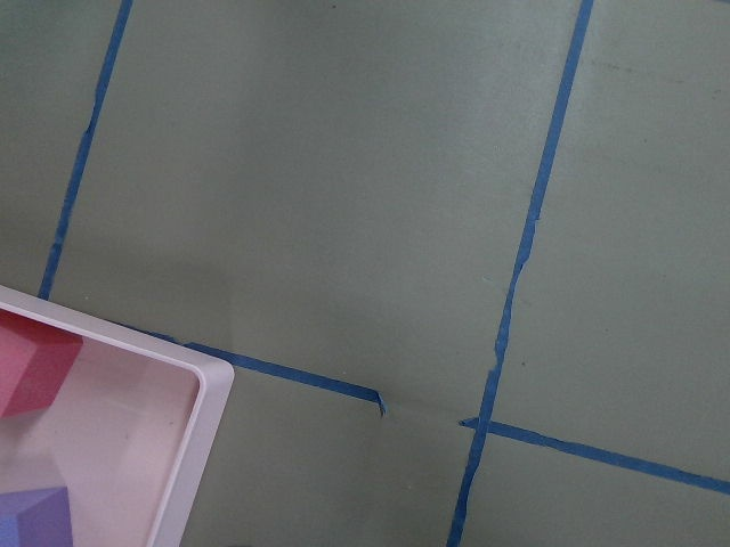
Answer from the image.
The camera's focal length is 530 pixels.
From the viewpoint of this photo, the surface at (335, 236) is 18 inches away.
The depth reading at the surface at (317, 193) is 18 inches.
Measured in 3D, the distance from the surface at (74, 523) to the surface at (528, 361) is 16 inches.
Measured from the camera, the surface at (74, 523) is 18 inches away.
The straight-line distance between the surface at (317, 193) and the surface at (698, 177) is 13 inches.
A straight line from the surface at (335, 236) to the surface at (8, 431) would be 13 inches long.
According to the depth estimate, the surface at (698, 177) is 18 inches from the camera.
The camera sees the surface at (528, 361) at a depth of 17 inches.
